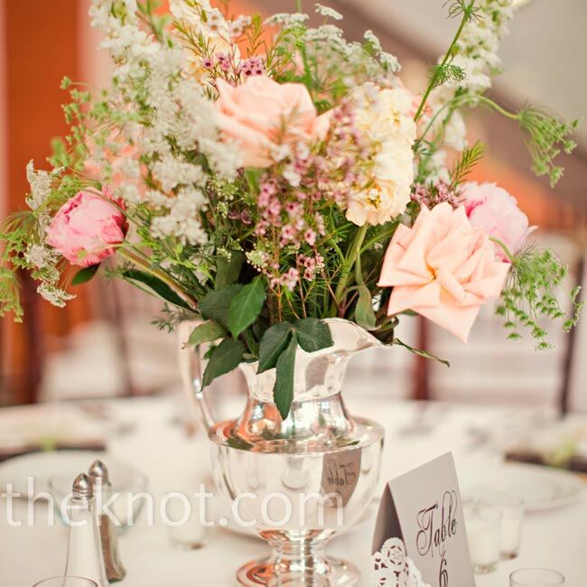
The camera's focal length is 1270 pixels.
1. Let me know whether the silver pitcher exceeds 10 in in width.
no
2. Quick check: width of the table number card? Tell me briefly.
To grasp the table number card, the gripper must open about 3.0 in.
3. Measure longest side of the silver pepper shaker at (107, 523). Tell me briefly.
At full length, the silver pepper shaker at (107, 523) measures close to 4.5 in.
